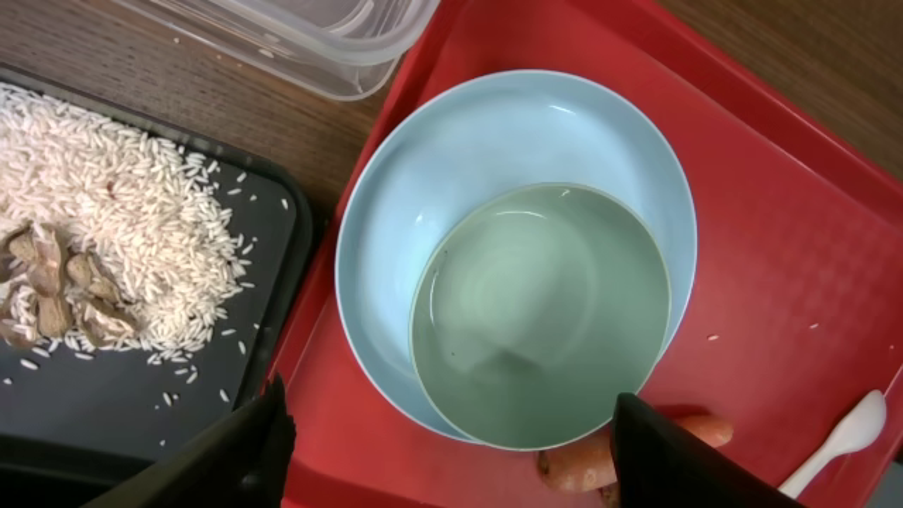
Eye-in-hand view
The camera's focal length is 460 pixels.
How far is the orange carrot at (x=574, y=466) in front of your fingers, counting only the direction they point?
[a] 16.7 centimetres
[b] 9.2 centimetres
[b]
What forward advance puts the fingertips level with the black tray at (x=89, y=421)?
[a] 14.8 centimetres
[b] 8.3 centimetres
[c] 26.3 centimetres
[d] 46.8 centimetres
[b]
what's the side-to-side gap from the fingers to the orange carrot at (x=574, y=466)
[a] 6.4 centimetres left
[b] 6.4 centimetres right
[b]
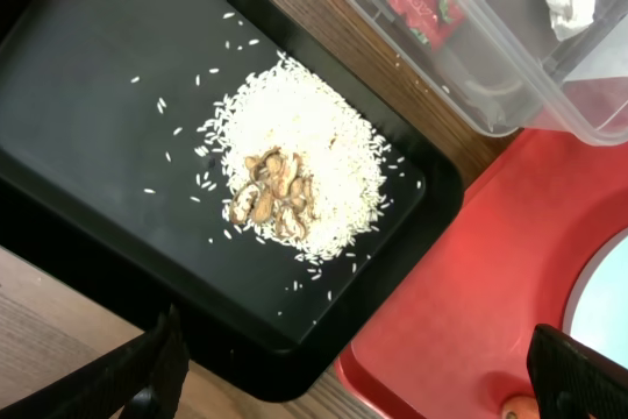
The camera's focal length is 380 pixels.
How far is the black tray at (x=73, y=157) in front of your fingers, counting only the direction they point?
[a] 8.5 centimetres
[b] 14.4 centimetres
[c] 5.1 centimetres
[b]
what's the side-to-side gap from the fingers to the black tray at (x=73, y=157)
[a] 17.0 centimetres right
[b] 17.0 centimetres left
[b]
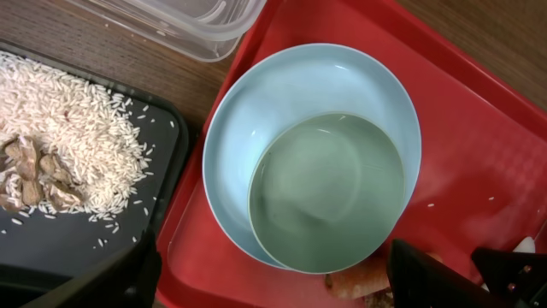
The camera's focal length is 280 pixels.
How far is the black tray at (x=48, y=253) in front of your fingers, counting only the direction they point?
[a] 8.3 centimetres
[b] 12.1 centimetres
[a]
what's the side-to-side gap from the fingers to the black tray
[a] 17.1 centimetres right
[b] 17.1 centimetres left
[b]
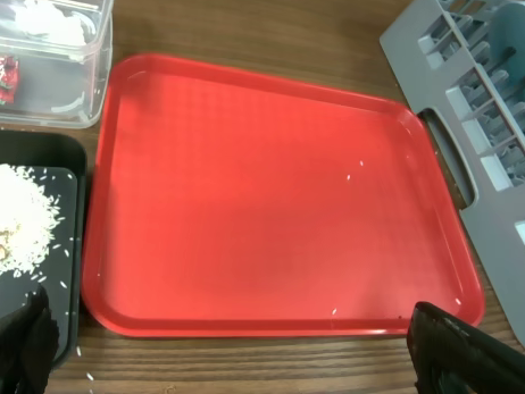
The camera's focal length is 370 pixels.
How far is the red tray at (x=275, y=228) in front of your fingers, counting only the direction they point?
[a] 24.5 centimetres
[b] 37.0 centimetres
[a]
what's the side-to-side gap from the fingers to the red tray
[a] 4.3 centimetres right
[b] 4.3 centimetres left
[a]
